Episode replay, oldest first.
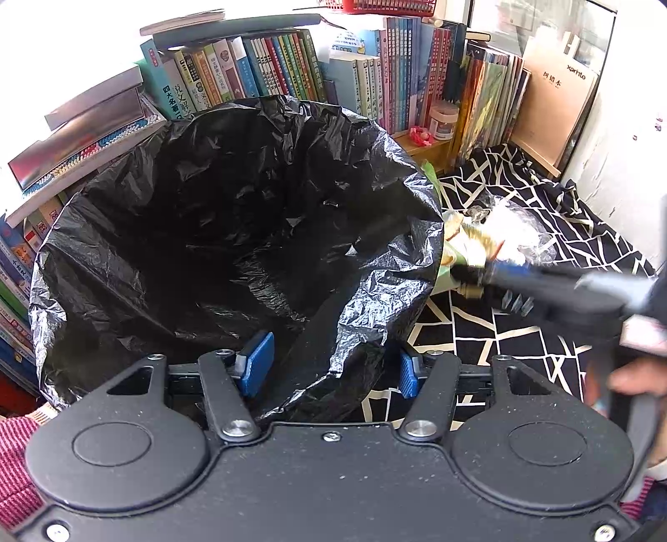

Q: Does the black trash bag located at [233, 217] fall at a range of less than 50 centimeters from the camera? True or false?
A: true
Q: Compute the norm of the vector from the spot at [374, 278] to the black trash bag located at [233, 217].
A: about 23.3 centimeters
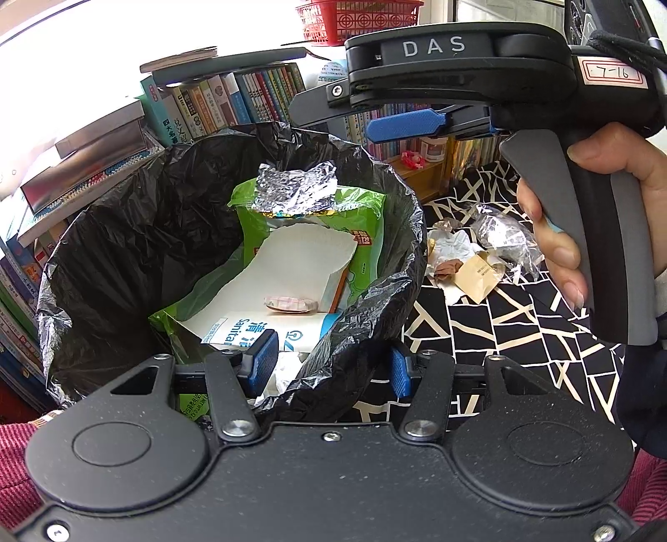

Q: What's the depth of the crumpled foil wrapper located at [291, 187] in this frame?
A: about 27.1 centimeters
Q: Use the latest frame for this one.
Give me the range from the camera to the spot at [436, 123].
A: about 19.3 centimeters
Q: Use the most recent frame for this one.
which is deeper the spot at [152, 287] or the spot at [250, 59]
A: the spot at [250, 59]
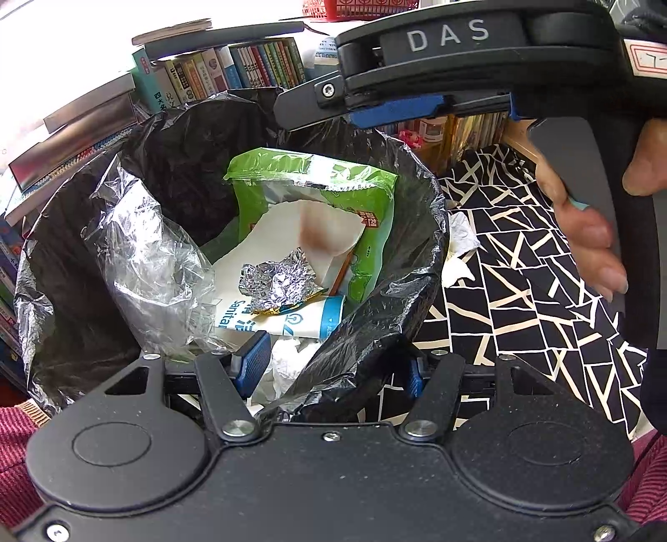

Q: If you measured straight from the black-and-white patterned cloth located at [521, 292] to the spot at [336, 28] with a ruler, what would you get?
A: about 47.1 centimeters
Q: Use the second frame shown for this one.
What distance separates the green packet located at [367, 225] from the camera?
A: about 24.2 centimeters
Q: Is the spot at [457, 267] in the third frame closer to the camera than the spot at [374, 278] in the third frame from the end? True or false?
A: false
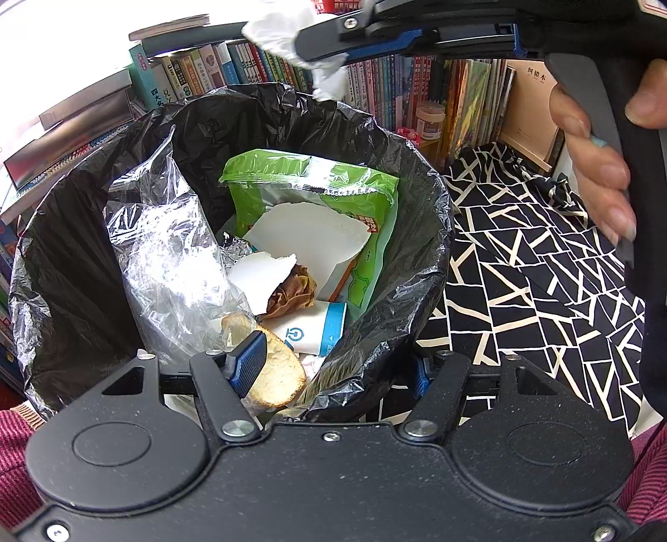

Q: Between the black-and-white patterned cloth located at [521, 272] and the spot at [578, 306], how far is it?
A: about 11.8 centimeters
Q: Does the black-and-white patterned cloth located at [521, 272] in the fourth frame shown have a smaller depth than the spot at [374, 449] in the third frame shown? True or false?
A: false
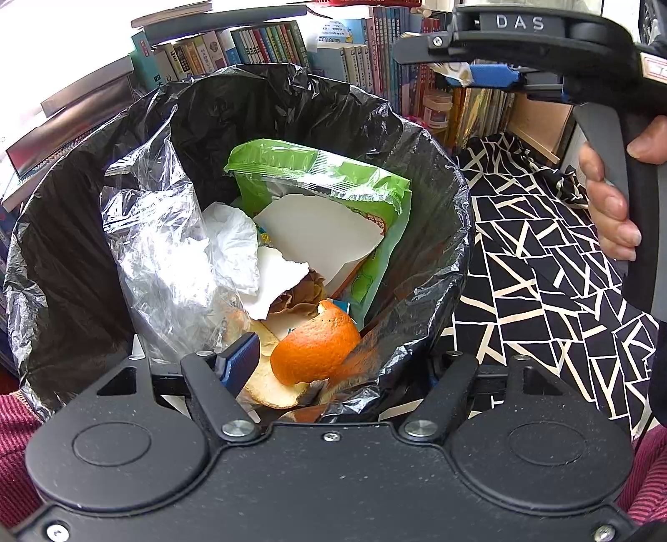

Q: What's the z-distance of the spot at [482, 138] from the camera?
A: about 55.9 centimeters
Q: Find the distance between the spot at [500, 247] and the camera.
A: about 43.4 centimeters
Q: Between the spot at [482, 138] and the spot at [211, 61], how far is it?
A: about 51.7 centimeters
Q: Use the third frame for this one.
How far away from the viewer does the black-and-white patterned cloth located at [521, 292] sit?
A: about 40.5 centimeters
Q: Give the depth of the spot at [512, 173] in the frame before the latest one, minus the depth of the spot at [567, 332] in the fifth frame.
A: 26.3 centimeters
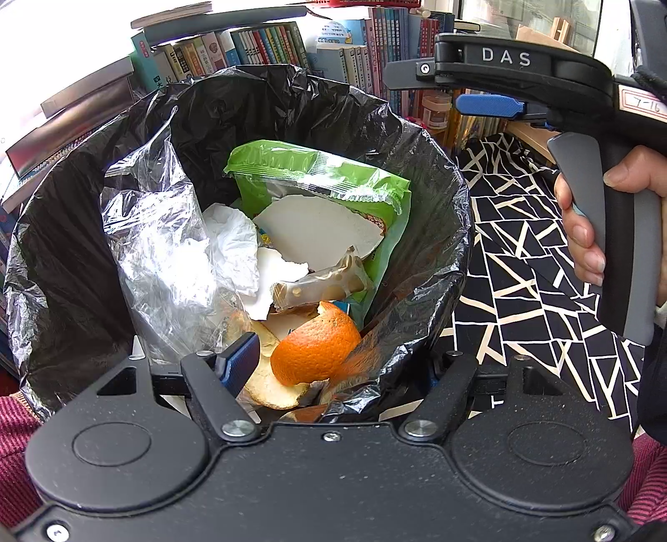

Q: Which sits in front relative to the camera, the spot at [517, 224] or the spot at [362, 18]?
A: the spot at [362, 18]
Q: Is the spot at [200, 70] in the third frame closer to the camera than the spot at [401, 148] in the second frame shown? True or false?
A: true
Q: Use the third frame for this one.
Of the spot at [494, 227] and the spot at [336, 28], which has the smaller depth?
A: the spot at [336, 28]
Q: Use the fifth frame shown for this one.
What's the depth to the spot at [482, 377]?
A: about 9.0 centimeters
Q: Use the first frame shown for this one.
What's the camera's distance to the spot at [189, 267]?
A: about 29.8 centimeters
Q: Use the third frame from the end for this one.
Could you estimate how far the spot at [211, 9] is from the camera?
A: about 39.3 centimeters
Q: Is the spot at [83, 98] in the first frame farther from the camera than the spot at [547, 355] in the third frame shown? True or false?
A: false
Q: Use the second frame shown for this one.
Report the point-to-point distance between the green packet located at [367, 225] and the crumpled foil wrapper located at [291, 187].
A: about 7.8 centimeters
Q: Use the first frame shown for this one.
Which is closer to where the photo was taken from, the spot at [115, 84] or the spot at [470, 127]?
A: the spot at [115, 84]
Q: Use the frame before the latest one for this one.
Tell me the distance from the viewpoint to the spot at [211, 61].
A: about 30.7 centimeters
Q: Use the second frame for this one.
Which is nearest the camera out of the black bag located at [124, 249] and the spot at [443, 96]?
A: the spot at [443, 96]
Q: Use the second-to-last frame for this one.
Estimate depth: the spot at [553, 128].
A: about 51.6 centimeters
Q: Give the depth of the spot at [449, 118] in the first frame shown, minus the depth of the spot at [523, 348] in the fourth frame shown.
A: 17.2 centimeters
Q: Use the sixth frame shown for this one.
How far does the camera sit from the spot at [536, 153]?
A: about 57.5 centimeters
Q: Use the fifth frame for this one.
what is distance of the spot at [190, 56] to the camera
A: about 28.7 centimeters
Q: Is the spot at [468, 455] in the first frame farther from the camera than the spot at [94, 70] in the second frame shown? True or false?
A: false
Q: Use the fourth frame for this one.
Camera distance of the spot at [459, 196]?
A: about 55.5 centimeters
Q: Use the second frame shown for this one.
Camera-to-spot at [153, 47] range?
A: about 39.0 centimeters
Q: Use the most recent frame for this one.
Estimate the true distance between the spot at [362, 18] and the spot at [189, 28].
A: about 23.3 centimeters
